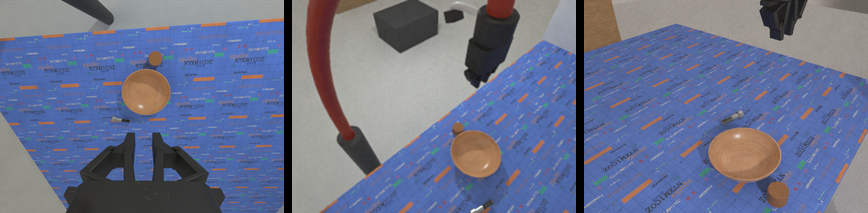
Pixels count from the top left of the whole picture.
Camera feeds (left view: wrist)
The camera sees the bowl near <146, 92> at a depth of 17.6in.
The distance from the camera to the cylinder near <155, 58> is 14.5in.
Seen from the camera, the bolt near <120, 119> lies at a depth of 19.3in.
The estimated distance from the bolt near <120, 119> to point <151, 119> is 5.1in.
